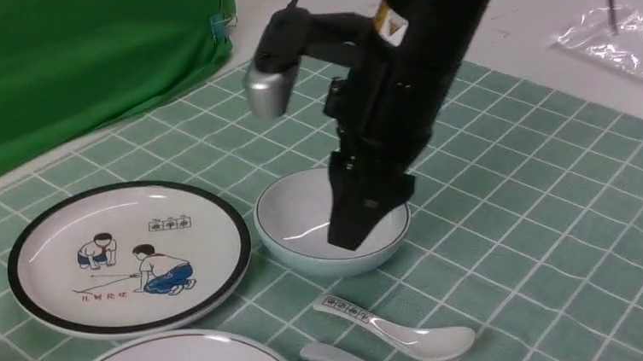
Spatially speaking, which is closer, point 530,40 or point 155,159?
point 155,159

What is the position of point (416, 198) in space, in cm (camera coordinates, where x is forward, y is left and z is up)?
(71.6, -8.8, -1.7)

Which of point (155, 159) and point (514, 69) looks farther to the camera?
point (514, 69)

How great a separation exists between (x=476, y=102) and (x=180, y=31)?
0.336 metres

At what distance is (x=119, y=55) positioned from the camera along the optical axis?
80.3 centimetres

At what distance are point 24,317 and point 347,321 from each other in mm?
244

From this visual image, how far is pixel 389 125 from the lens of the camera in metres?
0.463

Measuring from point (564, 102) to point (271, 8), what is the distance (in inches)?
16.25

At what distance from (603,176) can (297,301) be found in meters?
0.345

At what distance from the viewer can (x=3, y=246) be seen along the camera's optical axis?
0.644 m

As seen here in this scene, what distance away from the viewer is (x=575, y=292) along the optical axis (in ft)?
2.026

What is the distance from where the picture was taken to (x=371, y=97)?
0.458 m

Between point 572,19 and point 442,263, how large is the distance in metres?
0.548

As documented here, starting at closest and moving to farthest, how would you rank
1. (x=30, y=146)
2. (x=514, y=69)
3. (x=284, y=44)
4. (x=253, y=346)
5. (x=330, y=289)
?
1. (x=284, y=44)
2. (x=253, y=346)
3. (x=330, y=289)
4. (x=30, y=146)
5. (x=514, y=69)

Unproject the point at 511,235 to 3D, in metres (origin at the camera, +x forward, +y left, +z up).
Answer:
(0.677, -0.167, -0.048)

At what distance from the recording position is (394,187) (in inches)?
19.63

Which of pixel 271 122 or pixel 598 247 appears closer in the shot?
pixel 598 247

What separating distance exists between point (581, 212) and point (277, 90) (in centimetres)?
38.8

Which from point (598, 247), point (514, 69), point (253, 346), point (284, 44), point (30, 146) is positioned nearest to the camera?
point (284, 44)

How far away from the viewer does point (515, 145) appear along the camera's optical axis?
793mm

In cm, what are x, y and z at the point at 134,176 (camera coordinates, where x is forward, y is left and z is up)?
(73.4, 17.8, 0.4)

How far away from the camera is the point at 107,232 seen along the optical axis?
65.5 cm

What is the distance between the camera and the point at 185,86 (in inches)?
34.25
